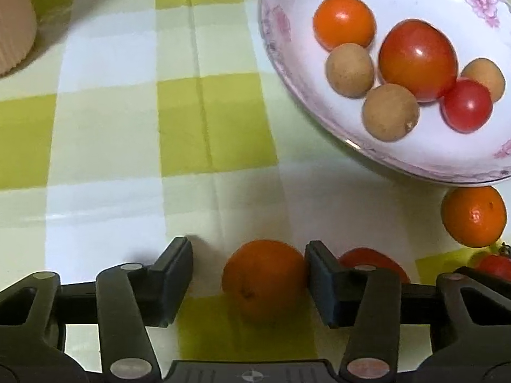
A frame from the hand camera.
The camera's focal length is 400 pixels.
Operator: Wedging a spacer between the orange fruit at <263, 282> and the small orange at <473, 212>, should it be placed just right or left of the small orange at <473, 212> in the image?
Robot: left
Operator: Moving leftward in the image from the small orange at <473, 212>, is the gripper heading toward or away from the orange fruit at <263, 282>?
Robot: toward
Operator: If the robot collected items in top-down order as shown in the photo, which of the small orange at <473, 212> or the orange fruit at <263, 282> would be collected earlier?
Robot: the small orange
